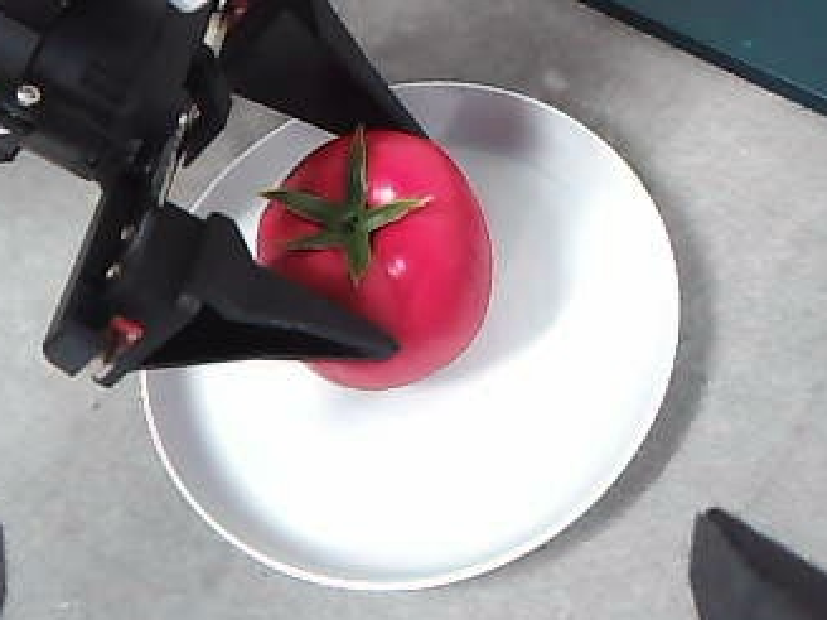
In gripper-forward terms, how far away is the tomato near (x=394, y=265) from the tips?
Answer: About 20.2cm
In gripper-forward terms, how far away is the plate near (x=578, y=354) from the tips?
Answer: About 23.4cm
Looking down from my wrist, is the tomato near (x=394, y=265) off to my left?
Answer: No
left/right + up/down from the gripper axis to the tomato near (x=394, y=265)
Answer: Right by 1.3cm and down by 4.4cm
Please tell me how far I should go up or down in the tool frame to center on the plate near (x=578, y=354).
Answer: Down by 8.7cm
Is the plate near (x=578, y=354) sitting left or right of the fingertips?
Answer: Right
